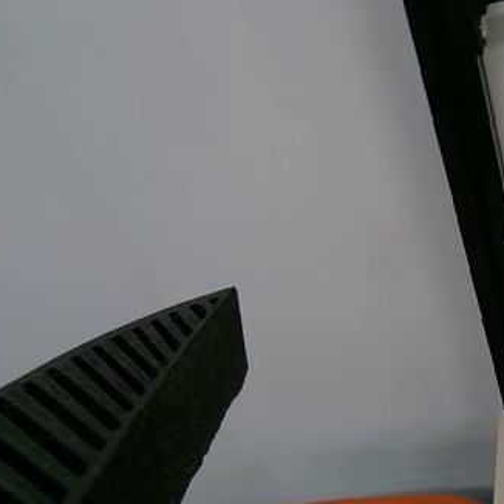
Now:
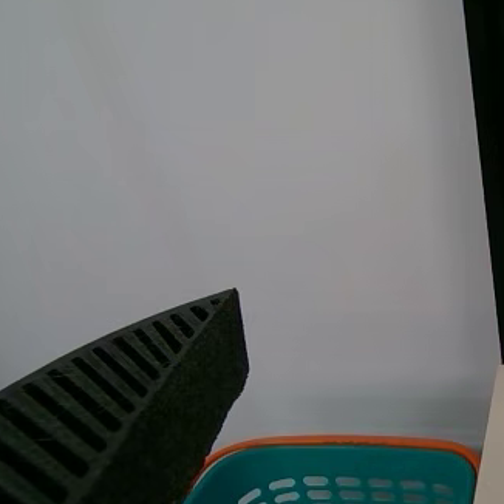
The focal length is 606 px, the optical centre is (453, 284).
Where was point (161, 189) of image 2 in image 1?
[138, 268]
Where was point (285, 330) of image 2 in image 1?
[281, 392]
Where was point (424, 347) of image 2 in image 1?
[424, 395]
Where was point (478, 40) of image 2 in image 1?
[439, 94]
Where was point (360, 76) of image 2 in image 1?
[325, 138]
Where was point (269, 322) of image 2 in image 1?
[264, 386]
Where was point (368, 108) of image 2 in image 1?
[337, 169]
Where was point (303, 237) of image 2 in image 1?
[288, 301]
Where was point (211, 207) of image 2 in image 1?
[190, 281]
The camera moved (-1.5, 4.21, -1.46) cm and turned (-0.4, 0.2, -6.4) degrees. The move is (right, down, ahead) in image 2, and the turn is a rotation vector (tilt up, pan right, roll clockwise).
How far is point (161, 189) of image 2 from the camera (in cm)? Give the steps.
In image 1: (138, 268)
Lens distortion: small
Corrected for the turn = (138, 268) rotated by (0.4, -0.2, 6.4) degrees = (139, 229)
Disparity in y = 229 - 189 = 40 px
Pixels from centre = 229 - 284 = -55 px
Depth = (focal length * move down - pixels from centre * move ahead) / disparity = (606 * 4.21 - (-55) * (-1.46)) / 40 = (2551.26 - 80.3) / 40 = 2470.96 / 40 = 61.8 cm
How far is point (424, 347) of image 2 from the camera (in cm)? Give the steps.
In image 1: (424, 395)
Lens distortion: small
Corrected for the turn = (424, 395) rotated by (0.4, -0.2, 6.4) degrees = (410, 387)
Disparity in y = 387 - 347 = 40 px
Pixels from centre = 387 - 284 = 103 px
Depth = (focal length * move down - pixels from centre * move ahead) / disparity = (606 * 4.21 - 103 * (-1.46)) / 40 = (2551.26 - (-150.38)) / 40 = 2701.64 / 40 = 67.5 cm
